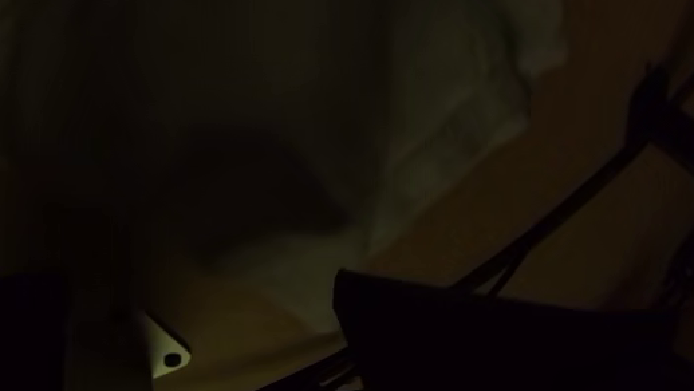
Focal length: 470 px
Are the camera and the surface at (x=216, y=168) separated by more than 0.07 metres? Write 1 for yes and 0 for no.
1

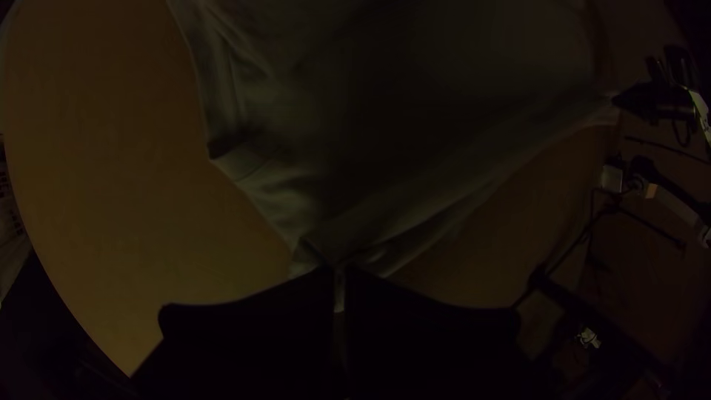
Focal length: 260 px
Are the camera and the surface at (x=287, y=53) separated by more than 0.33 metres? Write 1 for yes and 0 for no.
0

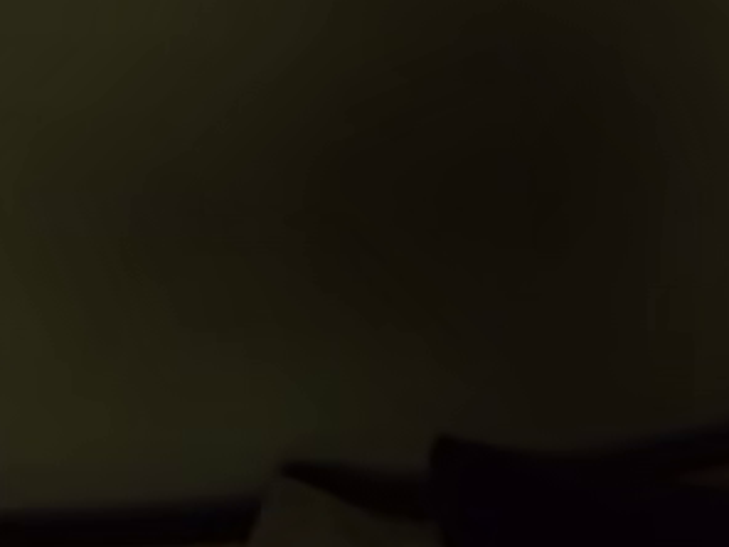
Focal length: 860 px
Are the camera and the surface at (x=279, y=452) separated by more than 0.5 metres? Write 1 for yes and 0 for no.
0

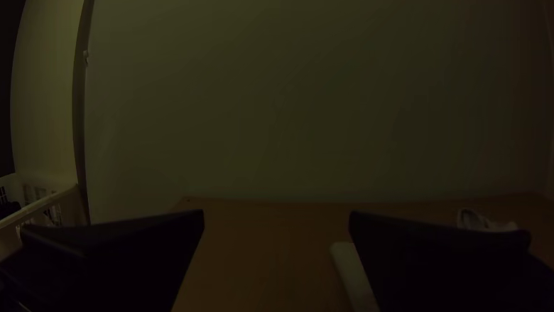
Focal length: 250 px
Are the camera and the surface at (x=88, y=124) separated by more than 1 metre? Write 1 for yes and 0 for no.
0

